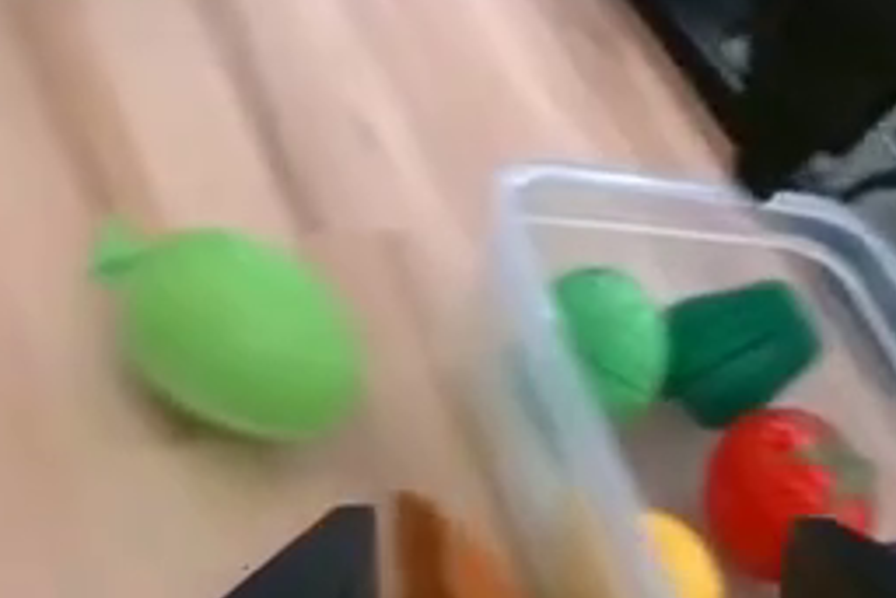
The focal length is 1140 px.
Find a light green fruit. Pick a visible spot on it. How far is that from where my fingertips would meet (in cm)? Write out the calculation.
Where the fingertips would meet: at (575, 565), depth ~ 10.9 cm
Light green fruit: at (236, 326), depth ~ 30.3 cm
Forward = object depth - fingertip depth = 30.3 - 10.9 = 19.4 cm
Right of the fingertips ~ -7.1 cm
Down from the fingertips ~ -3.0 cm
Distance = sqrt(forward**2 + right**2 + down**2) = sqrt(19.4**2 + (-7.1)**2 + (-3.0)**2) = 20.9 cm
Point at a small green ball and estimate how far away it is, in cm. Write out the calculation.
Position in the image: (607, 312)
Opposite edges: (586, 271), (650, 399)
Size in the image = sqrt((650 - 586)**2 + (399 - 271)**2) = 143 px
Physical size ~ 4.4 cm
Distance from the camera = focal length * physical size / size in the image = 1140 * 4.4 / 143 = 35.1 cm
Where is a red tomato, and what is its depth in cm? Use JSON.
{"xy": [789, 477], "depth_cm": 34.0}
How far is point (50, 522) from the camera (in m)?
0.283
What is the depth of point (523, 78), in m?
0.508
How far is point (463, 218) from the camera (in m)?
0.427
